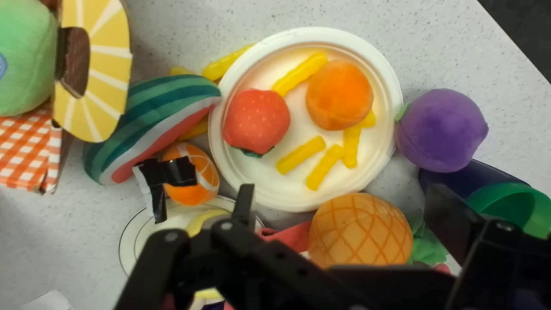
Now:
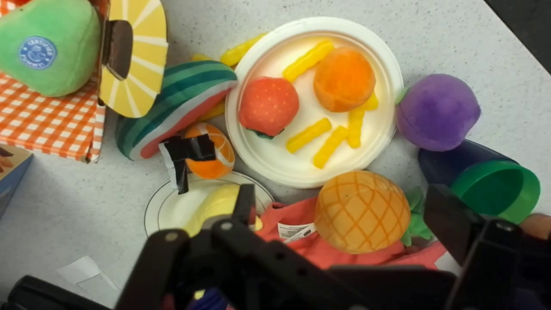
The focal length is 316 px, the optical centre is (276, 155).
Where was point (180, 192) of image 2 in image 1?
[157, 221]
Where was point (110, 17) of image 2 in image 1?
[63, 24]
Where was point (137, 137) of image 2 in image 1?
[107, 161]
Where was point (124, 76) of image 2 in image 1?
[81, 94]
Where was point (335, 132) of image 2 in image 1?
[330, 151]
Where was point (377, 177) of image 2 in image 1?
[376, 200]
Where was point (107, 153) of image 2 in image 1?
[76, 177]
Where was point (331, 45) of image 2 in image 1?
[324, 58]
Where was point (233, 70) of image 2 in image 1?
[216, 85]
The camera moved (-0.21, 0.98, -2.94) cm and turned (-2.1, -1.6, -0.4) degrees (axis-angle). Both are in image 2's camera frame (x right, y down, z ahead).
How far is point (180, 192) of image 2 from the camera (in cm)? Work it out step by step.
Same point in image 1: (157, 221)
Lens distortion: small
Corrected for the turn = (157, 221) rotated by (2.1, 1.6, 0.4) degrees = (167, 208)
Disparity in y = 208 − 192 = 16 px
Pixels from centre = 208 − 155 = 53 px
Depth = (focal length × move down − pixels from centre × move ahead) / disparity = (316 × 0.98 − 53 × (-2.94)) / 16 = (309.68 − (-155.82)) / 16 = 465.5 / 16 = 29.1 cm
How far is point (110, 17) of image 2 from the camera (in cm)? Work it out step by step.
Same point in image 1: (63, 24)
Lens distortion: small
Corrected for the turn = (63, 24) rotated by (2.1, 1.6, 0.4) degrees = (73, 11)
Disparity in x = 73 − 110 = -37 px
Pixels from centre = 73 − 276 = -203 px
Depth = (focal length × move right − pixels from centre × move ahead) / disparity = (316 × (-0.21) − (-203) × (-2.94)) / (-37) = (-66.36 − 596.82) / (-37) = -663.18 / (-37) = 17.9 cm
